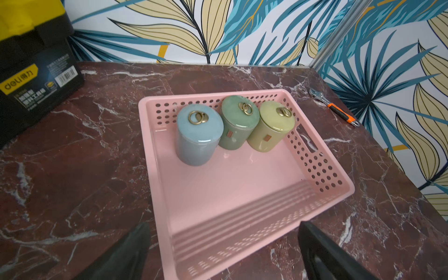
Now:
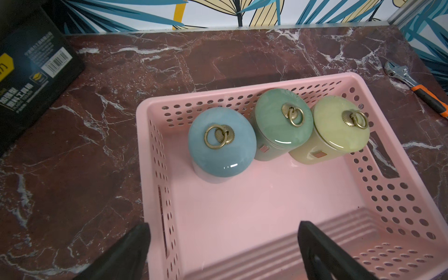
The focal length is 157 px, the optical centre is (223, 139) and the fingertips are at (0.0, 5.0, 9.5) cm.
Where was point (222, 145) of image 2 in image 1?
[200, 122]
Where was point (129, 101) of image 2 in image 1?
[123, 108]
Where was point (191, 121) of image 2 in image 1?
[176, 118]
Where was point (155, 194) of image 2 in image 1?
[156, 166]
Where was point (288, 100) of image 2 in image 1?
[242, 100]
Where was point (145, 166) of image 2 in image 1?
[146, 143]
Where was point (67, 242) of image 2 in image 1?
[65, 215]
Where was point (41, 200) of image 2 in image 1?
[40, 182]
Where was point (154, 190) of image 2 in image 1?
[155, 162]
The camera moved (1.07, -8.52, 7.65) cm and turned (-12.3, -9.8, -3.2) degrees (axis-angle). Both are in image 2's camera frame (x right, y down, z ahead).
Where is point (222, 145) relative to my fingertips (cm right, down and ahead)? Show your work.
In image 1: (200, 122)
Lens distortion: small
With the camera's turn undone = (200, 122) rotated by (12.3, 9.8, 3.2) degrees = (229, 86)
Disparity in y = 86 - 145 = -59 px
Pixels from centre = 86 - 139 = -53 px
Depth = (focal length × move down - pixels from centre × move ahead) / disparity = (157 × (-8.52) - (-53) × 7.65) / (-59) = (-1337.64 - (-405.45)) / (-59) = -932.19 / (-59) = 15.8 cm
Right of the camera = (x - centre x) × depth / focal length = (222 - 223) × 15.8 / 157 = -0.1 cm
Down from the camera = (y - centre y) × depth / focal length = (145 - 139) × 15.8 / 157 = 0.6 cm
Offset = (right, down, depth) - fingertips = (-0.1, 0.6, 15.8) - (0.0, 5.0, 9.5) = (-0.1, -4.4, 6.3) cm
Between the fingers? no
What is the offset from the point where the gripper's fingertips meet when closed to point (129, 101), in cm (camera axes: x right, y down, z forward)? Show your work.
In image 1: (123, 108)
Lens distortion: small
With the camera's turn undone = (123, 108) rotated by (12.3, 9.8, 3.2) degrees = (155, 71)
Disparity in y = 71 - 101 = -30 px
Pixels from centre = 71 - 139 = -68 px
Depth = (focal length × move down - pixels from centre × move ahead) / disparity = (157 × (-8.52) - (-68) × 7.65) / (-30) = (-1337.64 - (-520.2)) / (-30) = -817.44 / (-30) = 27.2 cm
Right of the camera ≈ -16.3 cm
Down from the camera ≈ -6.2 cm
Offset = (right, down, depth) - fingertips = (-16.3, -6.2, 27.2) - (0.0, 5.0, 9.5) = (-16.3, -11.2, 17.7) cm
Between the fingers? no
